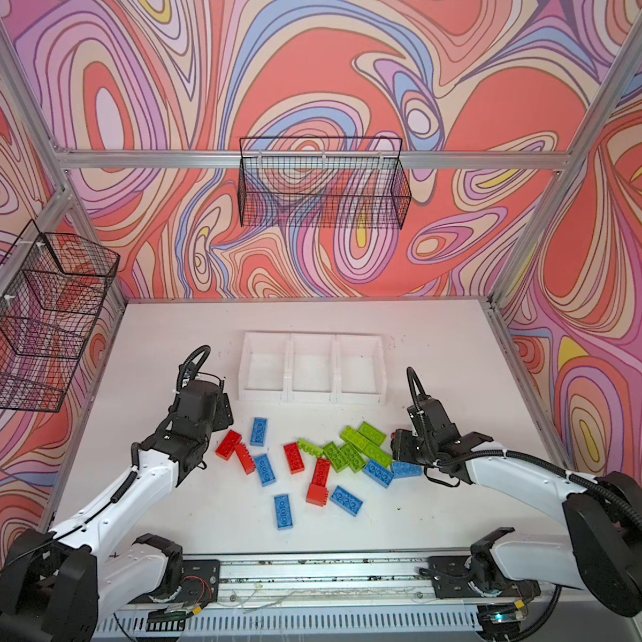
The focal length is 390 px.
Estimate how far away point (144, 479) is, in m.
0.534
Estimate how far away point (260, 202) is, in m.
1.042
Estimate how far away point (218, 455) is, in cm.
90.0
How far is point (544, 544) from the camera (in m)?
0.556
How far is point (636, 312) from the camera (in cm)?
76.7
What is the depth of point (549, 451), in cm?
94.8
